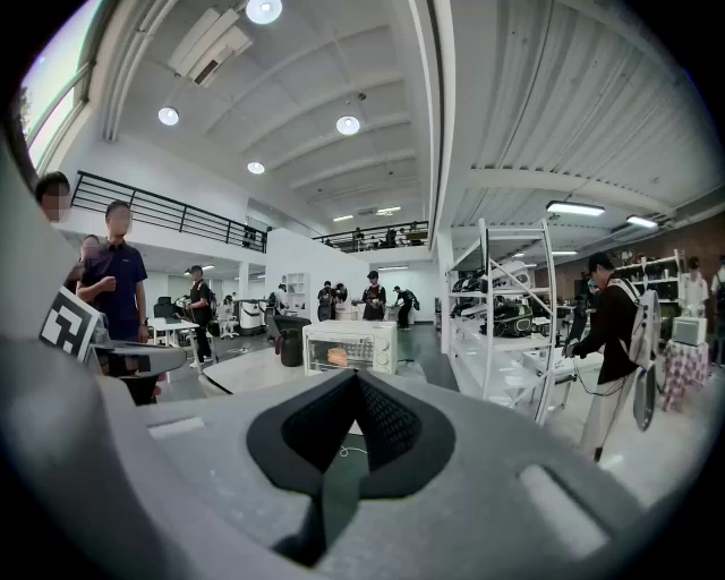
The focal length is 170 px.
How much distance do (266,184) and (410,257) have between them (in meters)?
6.162

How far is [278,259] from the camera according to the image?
5472 mm

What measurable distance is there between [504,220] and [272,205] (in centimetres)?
754.5

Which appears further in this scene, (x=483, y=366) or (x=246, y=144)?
(x=246, y=144)

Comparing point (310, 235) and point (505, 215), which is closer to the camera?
point (505, 215)

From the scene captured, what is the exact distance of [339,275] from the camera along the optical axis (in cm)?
486.1

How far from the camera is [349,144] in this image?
4.648 metres

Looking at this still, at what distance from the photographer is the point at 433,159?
159.2 centimetres

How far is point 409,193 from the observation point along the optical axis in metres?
6.741

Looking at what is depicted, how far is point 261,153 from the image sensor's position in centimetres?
454.5

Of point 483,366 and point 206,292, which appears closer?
point 483,366

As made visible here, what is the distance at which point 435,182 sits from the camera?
2040 mm

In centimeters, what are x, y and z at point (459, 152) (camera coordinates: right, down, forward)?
(88.7, -119.3, 115.7)

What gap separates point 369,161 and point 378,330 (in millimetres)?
6524

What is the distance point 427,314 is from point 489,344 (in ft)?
16.672

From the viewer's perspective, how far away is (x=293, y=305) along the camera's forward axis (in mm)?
5160

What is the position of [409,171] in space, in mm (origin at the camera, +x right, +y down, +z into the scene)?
(1907, -4369, 5637)

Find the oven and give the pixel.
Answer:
(351, 348)
